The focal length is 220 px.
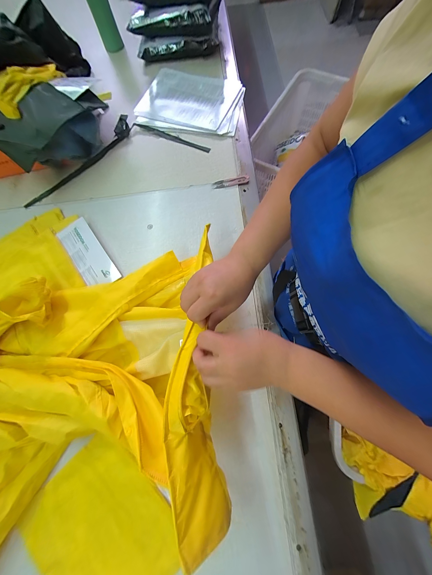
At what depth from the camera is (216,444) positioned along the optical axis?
1.381 ft

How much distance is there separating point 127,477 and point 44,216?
2.140 ft

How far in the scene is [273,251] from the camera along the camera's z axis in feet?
1.039

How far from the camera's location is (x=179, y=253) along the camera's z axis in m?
0.541

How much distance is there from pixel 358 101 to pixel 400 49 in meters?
0.034

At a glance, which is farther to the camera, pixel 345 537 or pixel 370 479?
pixel 345 537

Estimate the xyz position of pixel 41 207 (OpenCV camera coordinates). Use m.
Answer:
(-0.502, -0.231, 0.619)

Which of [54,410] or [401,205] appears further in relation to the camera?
[54,410]

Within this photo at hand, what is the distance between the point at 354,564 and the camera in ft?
3.459

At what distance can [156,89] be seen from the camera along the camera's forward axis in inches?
30.74

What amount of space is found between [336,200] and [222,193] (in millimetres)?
470

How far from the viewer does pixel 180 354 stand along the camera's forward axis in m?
0.313

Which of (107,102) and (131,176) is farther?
(107,102)

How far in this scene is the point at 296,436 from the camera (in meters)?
0.407

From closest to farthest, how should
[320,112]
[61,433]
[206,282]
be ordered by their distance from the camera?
1. [206,282]
2. [61,433]
3. [320,112]

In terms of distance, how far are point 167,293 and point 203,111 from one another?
0.655 m

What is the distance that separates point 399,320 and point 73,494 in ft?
1.993

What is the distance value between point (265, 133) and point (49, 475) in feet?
6.429

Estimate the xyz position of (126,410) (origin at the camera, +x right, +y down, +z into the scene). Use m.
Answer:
(-0.151, 0.207, 0.362)

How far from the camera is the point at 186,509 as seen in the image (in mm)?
251

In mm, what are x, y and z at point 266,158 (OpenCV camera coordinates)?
(398, -1016, 1690)

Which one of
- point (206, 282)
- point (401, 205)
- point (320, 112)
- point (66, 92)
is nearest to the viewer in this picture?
point (401, 205)

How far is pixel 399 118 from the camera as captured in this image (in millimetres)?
139
